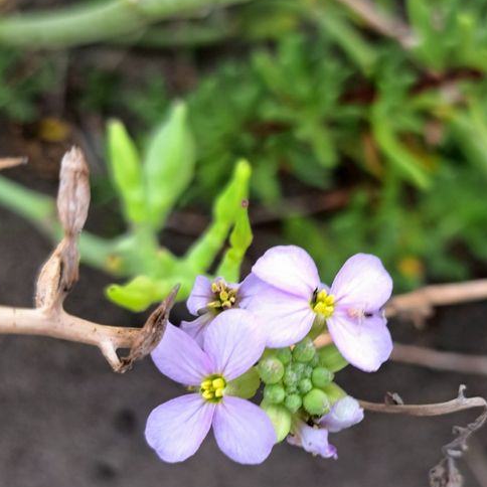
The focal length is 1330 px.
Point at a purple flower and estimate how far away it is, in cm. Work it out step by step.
Position in the image: (210, 392)
Endpoints: (192, 455), (218, 316)
Span in pixels = √((218 − 192)² + (455 − 316)²) = 141 px
Real span ≈ 1.7 cm
Depth = focal length × real span / span in pixels = 1330 × 1.7 / 141 = 16.0 cm
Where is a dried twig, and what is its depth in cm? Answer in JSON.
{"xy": [450, 450], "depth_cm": 15.9}
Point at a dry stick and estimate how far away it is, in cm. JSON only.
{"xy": [4, 317], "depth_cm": 15.5}
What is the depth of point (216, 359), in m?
0.162
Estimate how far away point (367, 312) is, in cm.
16.4
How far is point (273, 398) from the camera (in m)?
0.163
